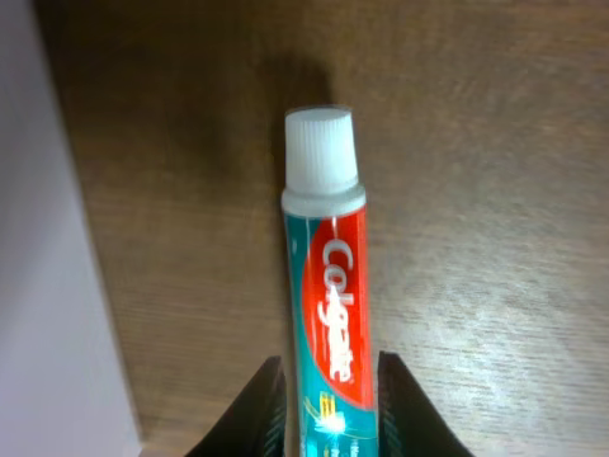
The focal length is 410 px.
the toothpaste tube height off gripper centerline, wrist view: Up by 38 mm
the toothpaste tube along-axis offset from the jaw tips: 19 mm
